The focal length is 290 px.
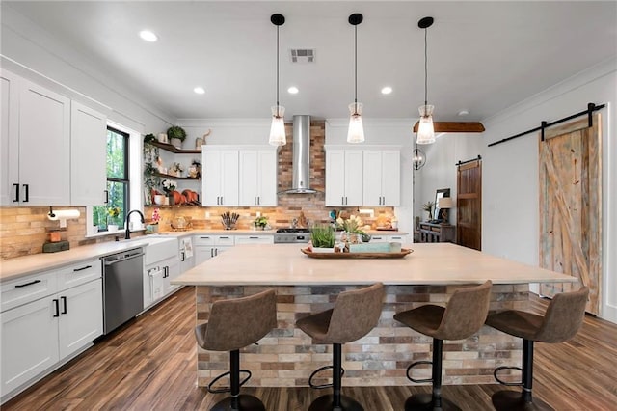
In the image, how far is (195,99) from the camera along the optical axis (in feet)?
14.8

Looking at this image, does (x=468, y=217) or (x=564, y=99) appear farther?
(x=468, y=217)

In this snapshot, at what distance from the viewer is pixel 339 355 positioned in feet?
5.98

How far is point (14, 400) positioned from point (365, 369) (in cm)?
252

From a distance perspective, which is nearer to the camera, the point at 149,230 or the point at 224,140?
the point at 149,230

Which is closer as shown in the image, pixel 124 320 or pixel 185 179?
pixel 124 320

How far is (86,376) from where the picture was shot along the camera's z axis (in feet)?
7.67

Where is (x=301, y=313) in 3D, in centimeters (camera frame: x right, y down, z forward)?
(-5, 81, 218)

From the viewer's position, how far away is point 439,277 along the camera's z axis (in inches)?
71.7

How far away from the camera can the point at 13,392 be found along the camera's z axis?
2.04m

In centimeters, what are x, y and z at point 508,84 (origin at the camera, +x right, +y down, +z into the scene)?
(271, -164, 392)

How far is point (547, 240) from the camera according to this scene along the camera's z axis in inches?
166

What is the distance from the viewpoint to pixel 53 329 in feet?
7.57

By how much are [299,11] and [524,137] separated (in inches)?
167

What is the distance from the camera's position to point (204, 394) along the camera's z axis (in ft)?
6.95

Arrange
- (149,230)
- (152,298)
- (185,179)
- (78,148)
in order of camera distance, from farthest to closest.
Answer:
(185,179) → (149,230) → (152,298) → (78,148)

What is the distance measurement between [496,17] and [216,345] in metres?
3.34

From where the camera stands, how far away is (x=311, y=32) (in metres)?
2.72

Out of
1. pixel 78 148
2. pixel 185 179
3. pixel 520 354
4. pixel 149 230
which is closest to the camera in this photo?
pixel 520 354

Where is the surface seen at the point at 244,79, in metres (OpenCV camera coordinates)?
(-0.83, -1.64, 3.77)

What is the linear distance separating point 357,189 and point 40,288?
4.37 m

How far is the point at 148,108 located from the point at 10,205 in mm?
2907

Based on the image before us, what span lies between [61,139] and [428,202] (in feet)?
28.1
